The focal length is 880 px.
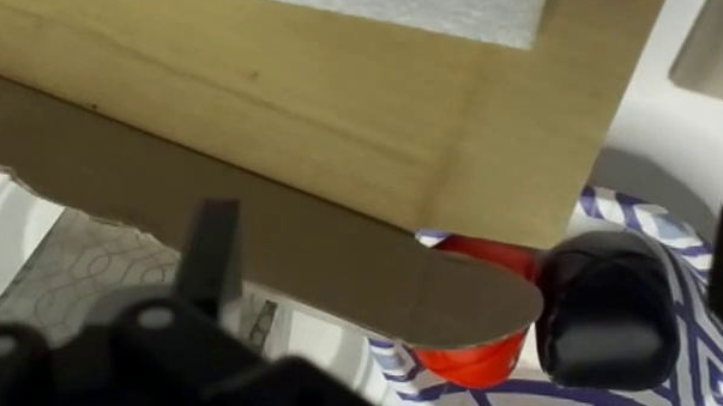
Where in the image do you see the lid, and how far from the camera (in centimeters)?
(133, 19), 25.5 centimeters

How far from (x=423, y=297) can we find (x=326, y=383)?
157 mm

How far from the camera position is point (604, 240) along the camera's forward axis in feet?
1.18

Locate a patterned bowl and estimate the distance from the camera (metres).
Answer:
[538, 404], 0.397 metres

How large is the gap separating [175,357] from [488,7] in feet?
0.53

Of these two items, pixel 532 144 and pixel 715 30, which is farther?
pixel 715 30

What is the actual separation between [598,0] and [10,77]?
0.578ft

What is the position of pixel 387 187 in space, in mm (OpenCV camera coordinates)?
(8, -5, 267)

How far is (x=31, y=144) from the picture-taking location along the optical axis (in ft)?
0.81

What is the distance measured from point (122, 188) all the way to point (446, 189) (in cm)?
9.5

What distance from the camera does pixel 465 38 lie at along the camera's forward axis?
0.25 meters

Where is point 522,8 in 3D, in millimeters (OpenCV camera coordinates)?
(44, -53, 240)

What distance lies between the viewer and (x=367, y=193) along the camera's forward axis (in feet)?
0.88

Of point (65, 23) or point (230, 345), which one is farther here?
point (65, 23)

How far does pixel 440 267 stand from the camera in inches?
10.34

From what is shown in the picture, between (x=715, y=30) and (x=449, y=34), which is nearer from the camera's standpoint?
(x=449, y=34)

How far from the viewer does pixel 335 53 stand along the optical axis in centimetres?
25.5

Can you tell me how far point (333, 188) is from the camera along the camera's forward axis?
0.27 m

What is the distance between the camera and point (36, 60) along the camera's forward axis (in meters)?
0.26
